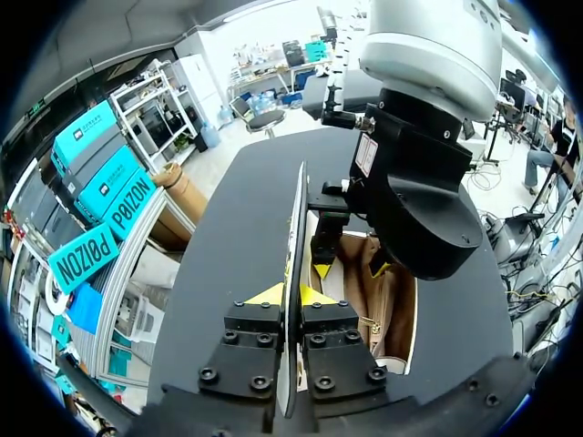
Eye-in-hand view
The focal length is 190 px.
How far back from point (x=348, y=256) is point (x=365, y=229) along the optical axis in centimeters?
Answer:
Approx. 6.4 cm.
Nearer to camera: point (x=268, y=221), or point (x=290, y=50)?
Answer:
Point (x=268, y=221).
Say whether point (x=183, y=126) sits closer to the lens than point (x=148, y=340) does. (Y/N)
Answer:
N.
